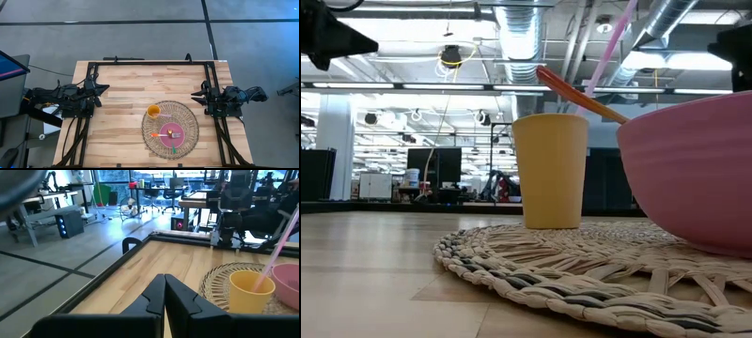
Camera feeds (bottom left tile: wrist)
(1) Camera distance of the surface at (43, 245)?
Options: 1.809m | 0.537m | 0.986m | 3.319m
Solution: 3.319m
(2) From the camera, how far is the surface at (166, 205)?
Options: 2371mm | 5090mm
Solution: 5090mm
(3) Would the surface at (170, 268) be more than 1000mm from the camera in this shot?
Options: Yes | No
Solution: No
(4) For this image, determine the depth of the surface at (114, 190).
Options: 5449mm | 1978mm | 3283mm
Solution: 5449mm
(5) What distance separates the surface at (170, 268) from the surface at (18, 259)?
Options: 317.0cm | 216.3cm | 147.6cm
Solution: 317.0cm
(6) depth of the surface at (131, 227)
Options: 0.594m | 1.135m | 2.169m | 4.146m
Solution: 4.146m
